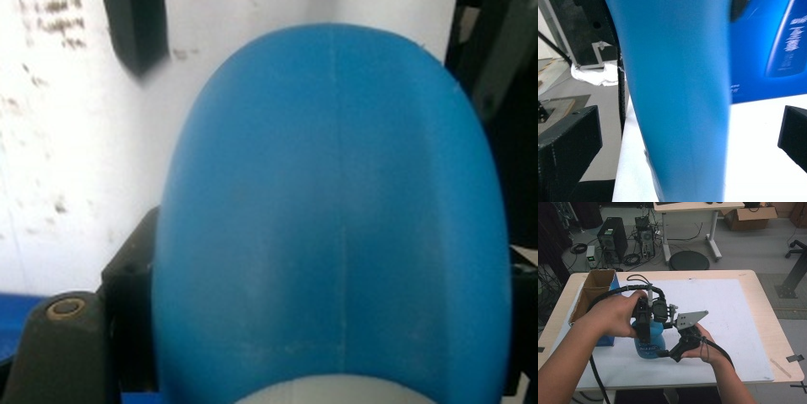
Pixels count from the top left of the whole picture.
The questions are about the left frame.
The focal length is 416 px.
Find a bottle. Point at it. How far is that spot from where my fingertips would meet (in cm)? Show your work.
Where the fingertips would meet: pixel (300, 240), depth ≈ 11.2 cm
Bottle: pixel (334, 236), depth ≈ 6.4 cm
Forward = object depth − fingertip depth = 6.4 − 11.2 = -4.8 cm
Right of the fingertips ≈ 0.1 cm
Down from the fingertips ≈ -0.3 cm
Total distance = √(forward² + right² + down²) = √((-4.8)² + 0.1² + (-0.3)²) = 4.8 cm
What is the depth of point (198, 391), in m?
0.067
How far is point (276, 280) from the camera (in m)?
0.064
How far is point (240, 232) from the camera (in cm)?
6.6
